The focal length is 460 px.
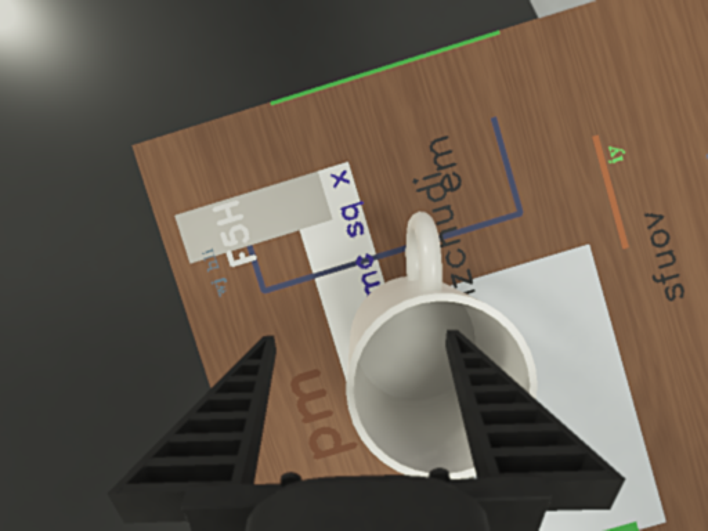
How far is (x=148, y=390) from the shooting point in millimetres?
293

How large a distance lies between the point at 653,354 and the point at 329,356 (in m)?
0.203

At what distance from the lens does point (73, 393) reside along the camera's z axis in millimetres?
294

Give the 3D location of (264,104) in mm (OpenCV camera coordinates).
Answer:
(-55, -99, 281)

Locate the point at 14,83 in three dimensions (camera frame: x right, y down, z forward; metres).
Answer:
(-0.211, -0.113, 0.283)

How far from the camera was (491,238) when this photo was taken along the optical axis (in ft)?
0.931

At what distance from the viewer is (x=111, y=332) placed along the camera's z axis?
0.955ft

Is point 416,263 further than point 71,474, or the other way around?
point 71,474

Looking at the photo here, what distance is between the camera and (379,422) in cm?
22.7

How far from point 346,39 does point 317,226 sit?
0.379 ft

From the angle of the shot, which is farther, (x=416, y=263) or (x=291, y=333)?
(x=291, y=333)

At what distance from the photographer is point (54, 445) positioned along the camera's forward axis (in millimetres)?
296

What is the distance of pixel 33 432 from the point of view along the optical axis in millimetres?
295

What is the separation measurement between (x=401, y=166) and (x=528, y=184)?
7.9 cm

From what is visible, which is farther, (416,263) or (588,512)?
(588,512)

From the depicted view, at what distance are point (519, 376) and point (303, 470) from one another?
0.160m

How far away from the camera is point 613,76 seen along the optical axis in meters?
0.278
